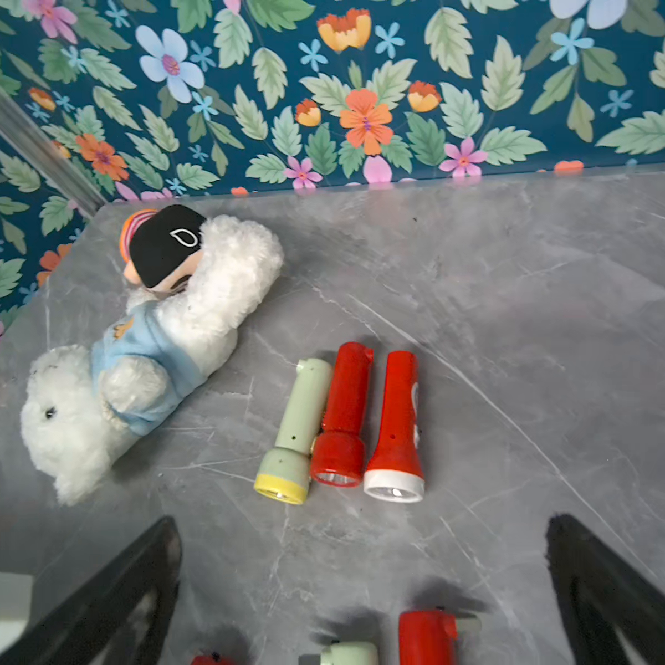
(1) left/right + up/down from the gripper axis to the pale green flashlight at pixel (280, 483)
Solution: Move 63 millimeters left and 156 millimeters down.
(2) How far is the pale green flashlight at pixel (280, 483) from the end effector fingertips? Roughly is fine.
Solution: Estimated at 228 millimeters.
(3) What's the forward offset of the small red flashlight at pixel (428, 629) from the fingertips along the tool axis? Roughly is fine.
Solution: Something like 70 millimeters.
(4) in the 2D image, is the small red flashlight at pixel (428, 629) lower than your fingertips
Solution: Yes.
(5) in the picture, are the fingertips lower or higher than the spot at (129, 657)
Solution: In the picture, the fingertips appear higher than the spot at (129, 657).
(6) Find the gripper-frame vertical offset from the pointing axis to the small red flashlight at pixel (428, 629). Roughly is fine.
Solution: Looks like 181 millimeters down.
